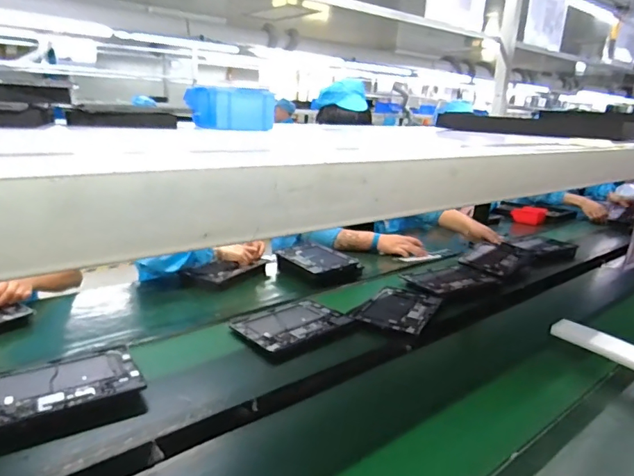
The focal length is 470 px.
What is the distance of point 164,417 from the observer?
29.92 inches

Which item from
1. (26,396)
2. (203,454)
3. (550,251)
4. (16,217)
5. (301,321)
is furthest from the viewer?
(550,251)

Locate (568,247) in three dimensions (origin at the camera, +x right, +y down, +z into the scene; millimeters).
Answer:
(921, 34, 1758)

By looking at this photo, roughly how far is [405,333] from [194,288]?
1.962 ft

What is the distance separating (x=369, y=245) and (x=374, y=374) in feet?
2.84

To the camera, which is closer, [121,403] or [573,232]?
[121,403]

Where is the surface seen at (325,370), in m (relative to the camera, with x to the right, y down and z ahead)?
(0.015, 0.259, 0.910)

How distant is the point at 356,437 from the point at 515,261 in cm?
102.5

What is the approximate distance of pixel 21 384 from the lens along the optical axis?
0.78m

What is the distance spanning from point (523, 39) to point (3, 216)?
1.88 m

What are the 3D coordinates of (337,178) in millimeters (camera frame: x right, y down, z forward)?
(15, -42, 337)

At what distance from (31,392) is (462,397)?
742mm

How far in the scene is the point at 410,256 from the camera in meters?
1.68

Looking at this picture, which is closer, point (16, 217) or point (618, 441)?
point (16, 217)

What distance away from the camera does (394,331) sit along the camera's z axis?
109.0 cm

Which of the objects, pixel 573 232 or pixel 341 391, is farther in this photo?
pixel 573 232

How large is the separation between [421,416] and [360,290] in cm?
54.8

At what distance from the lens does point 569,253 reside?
177.3 centimetres

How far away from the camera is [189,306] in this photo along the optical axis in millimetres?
1210

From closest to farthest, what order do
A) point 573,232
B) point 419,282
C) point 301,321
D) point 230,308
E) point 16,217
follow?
point 16,217, point 301,321, point 230,308, point 419,282, point 573,232

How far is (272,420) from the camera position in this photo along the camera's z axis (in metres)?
0.75

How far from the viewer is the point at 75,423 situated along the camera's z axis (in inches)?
28.50

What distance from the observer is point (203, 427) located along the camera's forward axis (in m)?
0.73
